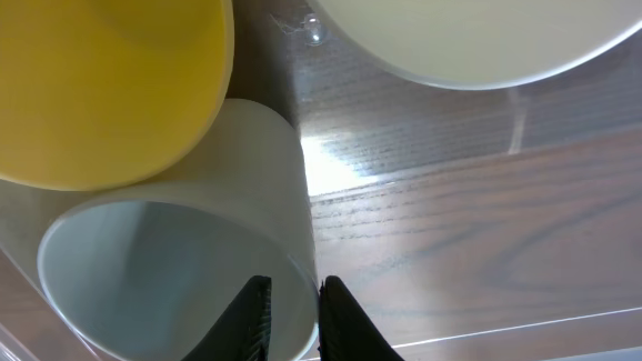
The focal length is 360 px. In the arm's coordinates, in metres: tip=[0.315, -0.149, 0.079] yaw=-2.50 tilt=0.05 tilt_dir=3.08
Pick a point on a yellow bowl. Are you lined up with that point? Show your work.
Yellow bowl: pixel (132, 20)
Spot straight below the gripper: (280, 150)
Offset right in the picture ≈ -0.057 m
Offset up in the picture ≈ 0.060 m
Picture right, in the arm's axes = (cos(yaw), sin(yaw)) = (cos(-2.50), sin(-2.50)) = (-0.801, -0.598)
Picture up, in the arm's axes = (-sin(yaw), cos(yaw)) = (0.598, -0.801)
Move = offset right · picture right + offset up · picture up = -0.057 · (-0.801, -0.598) + 0.060 · (0.598, -0.801) = (0.082, -0.014) m
Target = tip + move = (0.315, -0.149) + (0.082, -0.014) = (0.397, -0.163) m
Distance to move = √(0.082² + (-0.014)²) = 0.083 m
Lined up (within 0.02 m)? 0.083 ≥ 0.02, so no
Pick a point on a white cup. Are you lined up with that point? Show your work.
White cup: pixel (154, 251)
Spot straight below the gripper: (280, 150)
Offset right in the picture ≈ -0.050 m
Offset up in the picture ≈ -0.021 m
Picture right, in the arm's axes = (cos(yaw), sin(yaw)) = (cos(-2.50), sin(-2.50)) = (-0.801, -0.598)
Picture up, in the arm's axes = (-sin(yaw), cos(yaw)) = (0.598, -0.801)
Move = offset right · picture right + offset up · picture up = -0.050 · (-0.801, -0.598) + (-0.021) · (0.598, -0.801) = (0.027, 0.047) m
Target = tip + move = (0.315, -0.149) + (0.027, 0.047) = (0.342, -0.102) m
Distance to move = √(0.027² + 0.047²) = 0.054 m
Lined up (within 0.02 m)? 0.054 ≥ 0.02, so no
